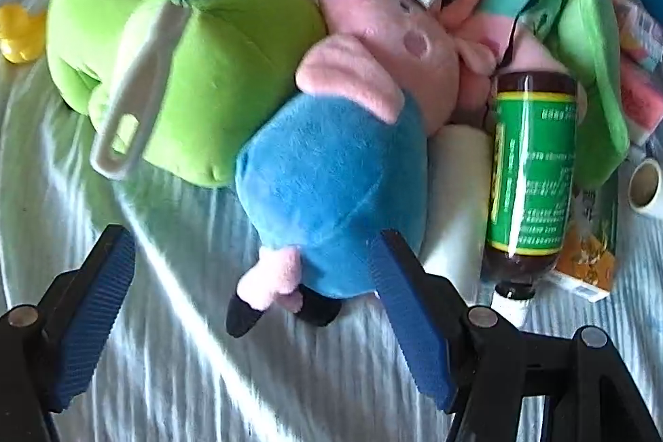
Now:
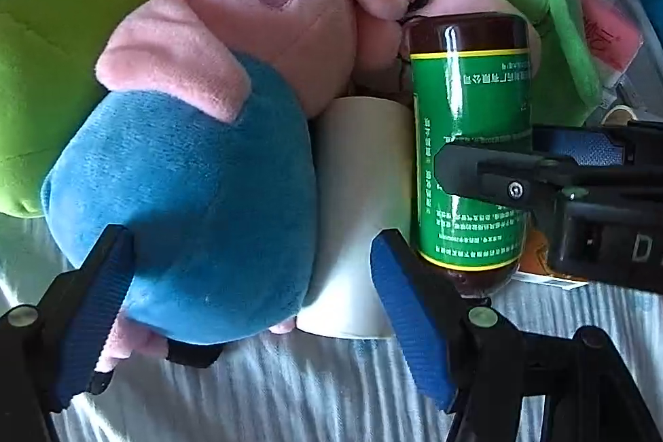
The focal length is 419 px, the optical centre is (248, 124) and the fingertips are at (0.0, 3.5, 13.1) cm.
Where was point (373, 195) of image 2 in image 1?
[464, 199]
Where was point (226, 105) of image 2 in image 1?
[391, 113]
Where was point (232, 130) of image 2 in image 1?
[394, 129]
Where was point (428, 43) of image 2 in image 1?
[511, 87]
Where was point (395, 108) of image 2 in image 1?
[483, 136]
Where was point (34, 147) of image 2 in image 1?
[235, 127]
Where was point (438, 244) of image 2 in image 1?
[508, 234]
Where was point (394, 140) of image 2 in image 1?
[480, 159]
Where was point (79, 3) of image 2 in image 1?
[276, 25]
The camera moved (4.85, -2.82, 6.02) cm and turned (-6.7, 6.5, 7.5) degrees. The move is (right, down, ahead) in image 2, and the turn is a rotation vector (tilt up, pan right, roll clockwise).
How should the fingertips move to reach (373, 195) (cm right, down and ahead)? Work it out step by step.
Same point in image 1: (464, 199)
Lens distortion: large, but it has little effect on this depth
With the camera's turn undone = (464, 199) rotated by (6.7, -6.5, -7.5) degrees = (409, 123)
Parallax in y = 123 - 195 = -72 px
Pixels from centre = 123 - 124 = -1 px
Depth = (focal length * move down - pixels from centre * move ahead) / parallax = (419 * (-2.82) - (-1) * 6.02) / (-72) = (-1181.58 - (-6.02)) / (-72) = -1175.56 / (-72) = 16.3 cm
Right of the camera ≈ 5.1 cm
Down from the camera ≈ 2.9 cm
Offset = (right, down, depth) - fingertips = (5.1, 2.9, 16.3) - (0.0, 3.5, 13.1) = (5.1, -0.6, 3.2) cm
Would the fingertips close on that exact spot? no
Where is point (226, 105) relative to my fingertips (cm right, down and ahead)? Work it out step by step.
Same point in image 1: (391, 113)
Lens distortion: too large to triangulate
Depth ≈ 12.7 cm
Right of the camera = (x - centre x) * depth / focal length = (226 - 248) * 12.7 / 419 = -0.7 cm
Down from the camera = (y - centre y) * depth / focal length = (105 - 124) * 12.7 / 419 = -0.6 cm
Offset = (right, down, depth) - fingertips = (-0.7, -0.6, 12.7) - (0.0, 3.5, 13.1) = (-0.7, -4.1, -0.4) cm
Would the fingertips close on that exact spot? no
